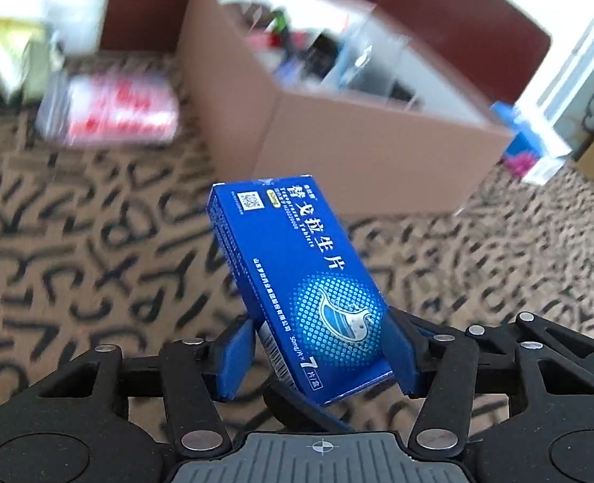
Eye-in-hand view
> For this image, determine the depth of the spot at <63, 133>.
26.8 cm
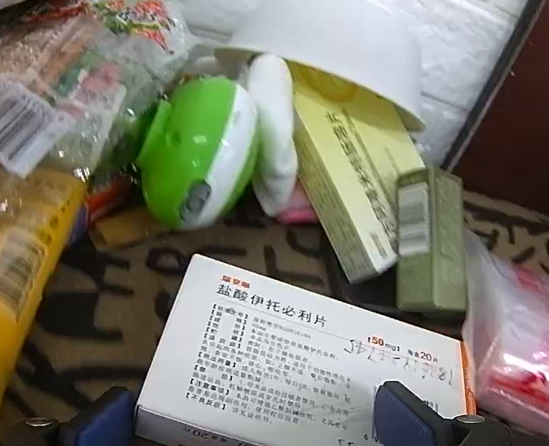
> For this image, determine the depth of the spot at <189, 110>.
18.2 cm
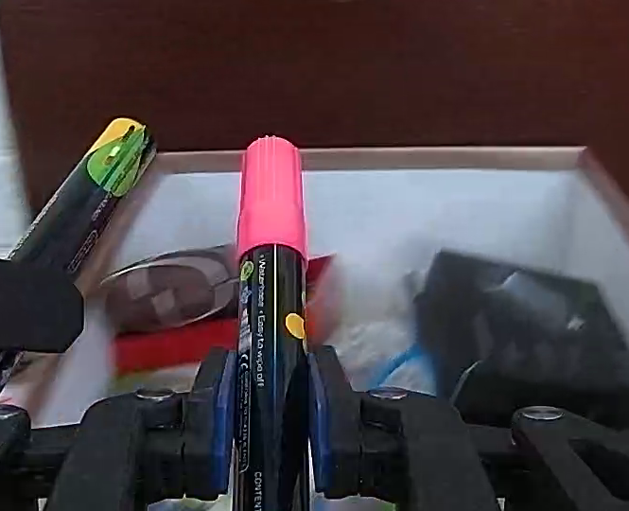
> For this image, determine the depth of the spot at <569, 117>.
40.1 cm
